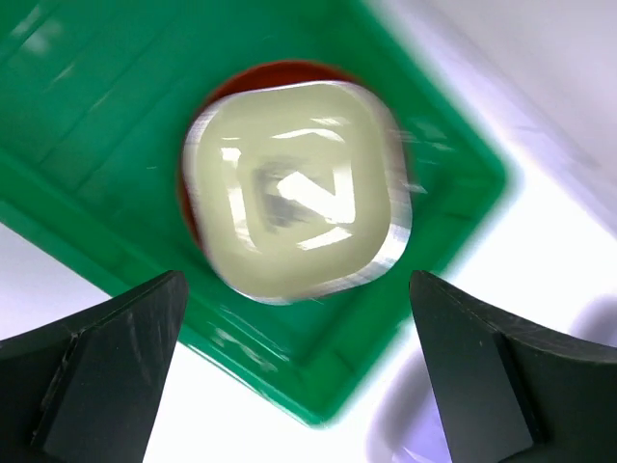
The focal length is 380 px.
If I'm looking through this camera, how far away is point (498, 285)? I'd estimate 37.1 cm.
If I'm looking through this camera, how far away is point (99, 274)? I'd estimate 22.0 cm.
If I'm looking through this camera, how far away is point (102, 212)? I'd estimate 26.9 cm.
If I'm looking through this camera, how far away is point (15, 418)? I'd estimate 6.5 cm.
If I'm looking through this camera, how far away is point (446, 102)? I'd estimate 27.0 cm.
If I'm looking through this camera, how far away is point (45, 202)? I'd estimate 24.1 cm.
